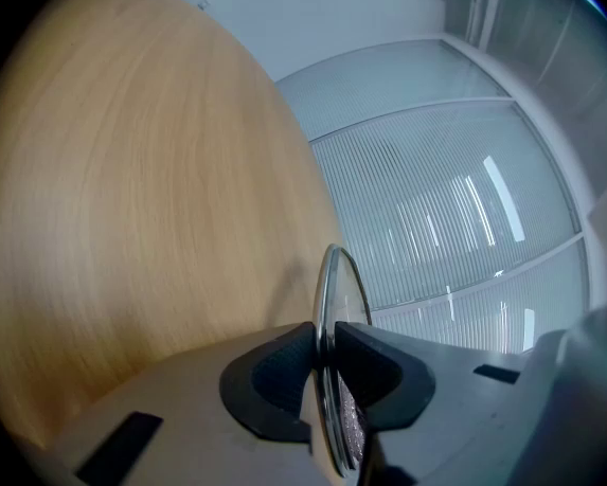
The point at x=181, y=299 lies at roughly 7.8 cm from the camera.
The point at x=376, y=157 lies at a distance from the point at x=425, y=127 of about 36.5 cm.
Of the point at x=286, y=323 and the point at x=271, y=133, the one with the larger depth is the point at x=271, y=133.
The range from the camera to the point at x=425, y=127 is 64.3 cm.
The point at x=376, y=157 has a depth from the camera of 75.2 cm.
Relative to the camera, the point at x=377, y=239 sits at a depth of 71.0 cm.
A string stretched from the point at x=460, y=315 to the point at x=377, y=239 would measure 54.1 cm.
